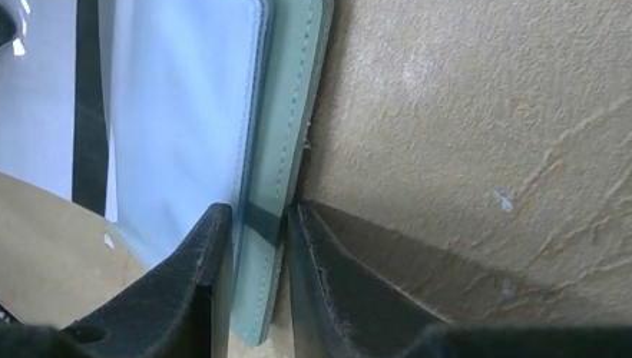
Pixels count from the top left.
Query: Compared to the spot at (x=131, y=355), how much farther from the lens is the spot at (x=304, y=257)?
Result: 4.7 cm
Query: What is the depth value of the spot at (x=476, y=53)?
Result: 11.1 cm
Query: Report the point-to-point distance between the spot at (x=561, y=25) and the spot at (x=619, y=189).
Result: 2.9 cm
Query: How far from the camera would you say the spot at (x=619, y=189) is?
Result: 10.7 cm
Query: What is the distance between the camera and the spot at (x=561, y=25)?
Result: 10.1 cm
